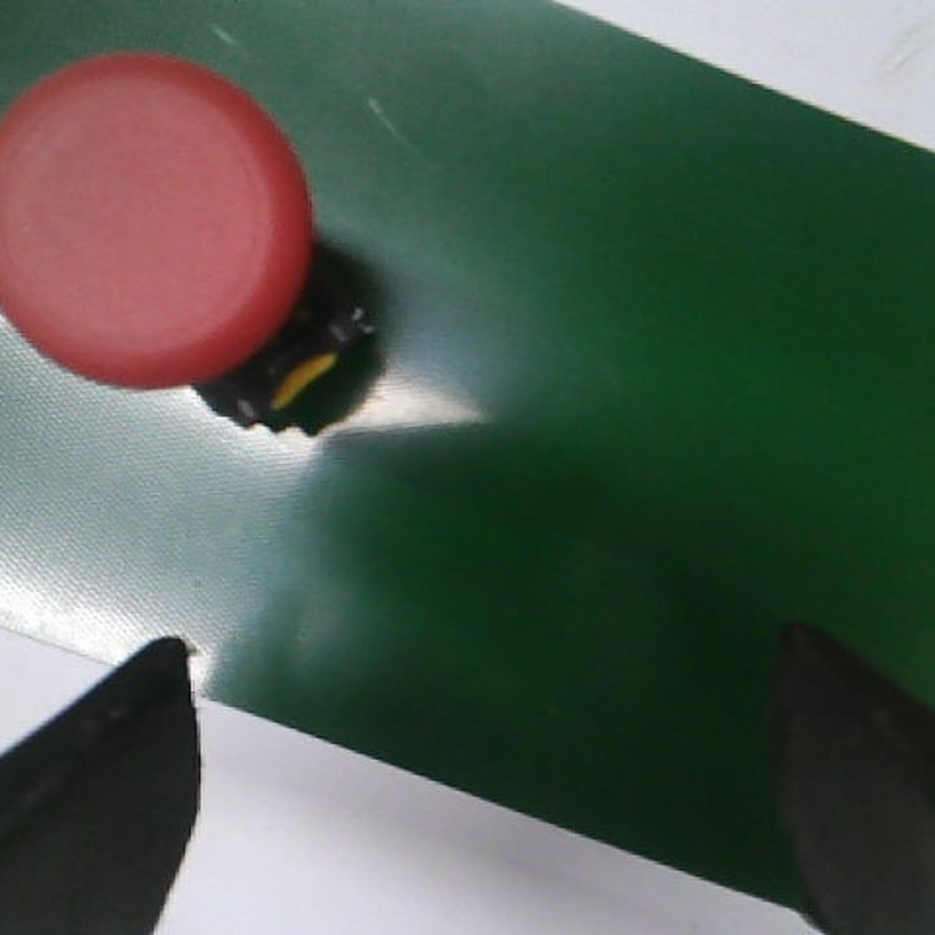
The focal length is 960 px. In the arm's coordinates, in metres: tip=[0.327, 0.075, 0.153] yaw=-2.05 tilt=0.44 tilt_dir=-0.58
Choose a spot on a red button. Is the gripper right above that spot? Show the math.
Red button: at (143, 223)
Spot straight below the gripper: (486, 640)
Offset right in the image ≈ -0.037 m
Offset up in the image ≈ 0.053 m
Image right, in the arm's axes = (cos(yaw), sin(yaw)) = (cos(-2.05), sin(-2.05)) = (-0.461, -0.887)
Image up, in the arm's axes = (-sin(yaw), cos(yaw)) = (0.887, -0.461)
Move = offset right · image right + offset up · image up = -0.037 · (-0.461, -0.887) + 0.053 · (0.887, -0.461) = (0.064, 0.008) m
New position = tip + move = (0.327, 0.075) + (0.064, 0.008) = (0.391, 0.083) m
Distance to move = √(0.064² + 0.008²) = 0.064 m
Lined up (within 0.02 m)? 0.064 ≥ 0.02, so no
